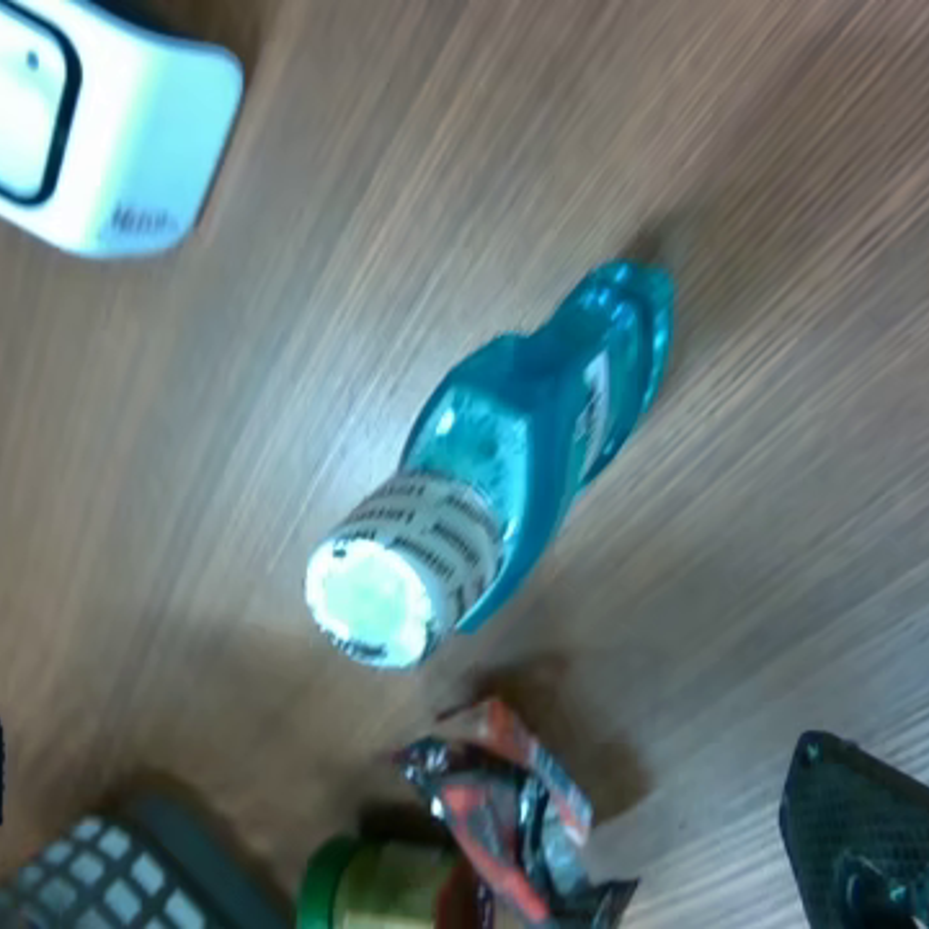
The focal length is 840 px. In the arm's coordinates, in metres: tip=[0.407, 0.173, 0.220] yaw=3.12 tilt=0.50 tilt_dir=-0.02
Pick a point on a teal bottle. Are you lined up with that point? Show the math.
Teal bottle: pixel (535, 409)
Spot straight below the gripper: (714, 318)
Offset right in the image ≈ -0.019 m
Offset up in the image ≈ 0.007 m (measured in the arm's xy plane; from this camera angle, the point appears below the landing spot)
Image right, in the arm's axes = (cos(yaw), sin(yaw)) = (cos(3.12), sin(3.12)) = (-1.000, 0.022)
Image up, in the arm's axes = (-sin(yaw), cos(yaw)) = (-0.022, -1.000)
Move = offset right × image right + offset up × image up = -0.019 × (-1.000, 0.022) + 0.007 × (-0.022, -1.000) = (0.019, -0.007) m
Target = tip + move = (0.407, 0.173) + (0.019, -0.007) = (0.426, 0.166) m
Distance to move = √(0.019² + (-0.007)²) = 0.02025 m
Lined up (within 0.02 m)? 0.02025 ≥ 0.02, so no
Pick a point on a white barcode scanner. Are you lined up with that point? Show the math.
White barcode scanner: pixel (47, 104)
Spot straight below the gripper: (714, 318)
Offset right in the image ≈ -0.224 m
Offset up in the image ≈ 0.065 m
Image right, in the arm's axes = (cos(yaw), sin(yaw)) = (cos(3.12), sin(3.12)) = (-1.000, 0.022)
Image up, in the arm's axes = (-sin(yaw), cos(yaw)) = (-0.022, -1.000)
Move = offset right × image right + offset up × image up = -0.224 × (-1.000, 0.022) + 0.065 × (-0.022, -1.000) = (0.223, -0.070) m
Target = tip + move = (0.407, 0.173) + (0.223, -0.070) = (0.630, 0.103) m
Distance to move = √(0.223² + (-0.070)²) = 0.234 m
Lined up (within 0.02 m)? 0.234 ≥ 0.02, so no
